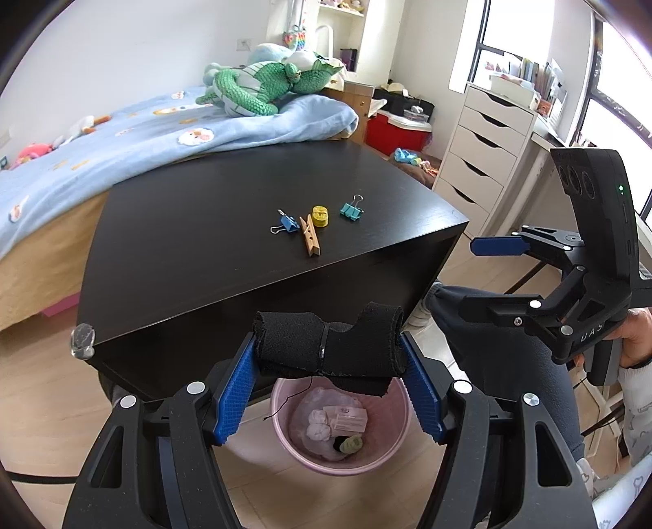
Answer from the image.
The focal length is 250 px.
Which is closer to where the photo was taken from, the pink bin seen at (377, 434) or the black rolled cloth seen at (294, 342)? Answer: The black rolled cloth.
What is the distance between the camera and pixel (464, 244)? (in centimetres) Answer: 103.3 cm.
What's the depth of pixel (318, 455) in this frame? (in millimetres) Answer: 406 mm.
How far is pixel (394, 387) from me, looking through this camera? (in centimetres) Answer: 36.8 cm.
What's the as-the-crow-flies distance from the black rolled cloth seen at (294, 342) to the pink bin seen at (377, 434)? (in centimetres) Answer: 42.0 cm.
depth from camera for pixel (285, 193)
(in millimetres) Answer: 358 mm.
